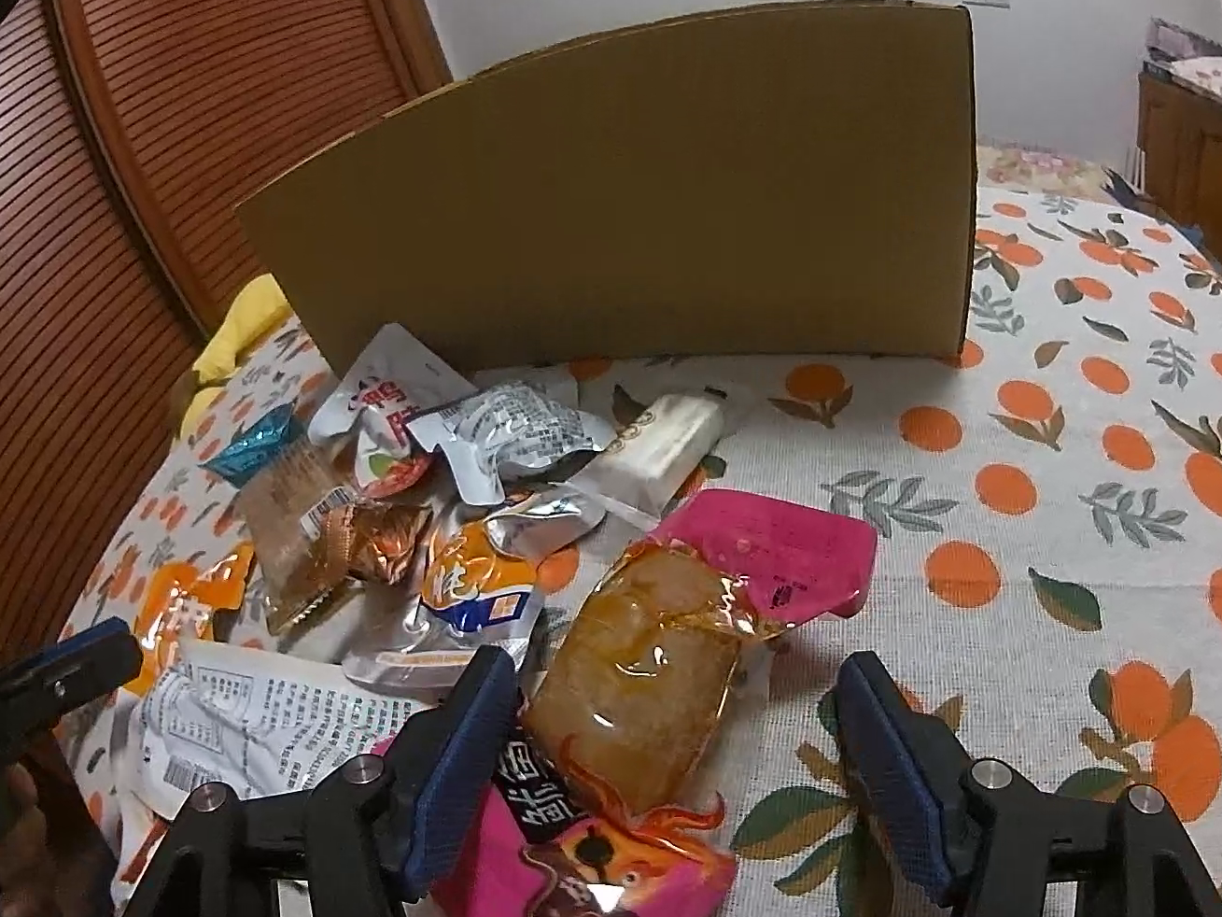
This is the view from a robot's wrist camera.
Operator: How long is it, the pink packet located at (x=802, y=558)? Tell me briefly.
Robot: It comes to about 4.8 cm.
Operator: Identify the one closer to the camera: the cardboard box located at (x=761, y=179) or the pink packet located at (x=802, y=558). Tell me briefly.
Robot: Should be the pink packet.
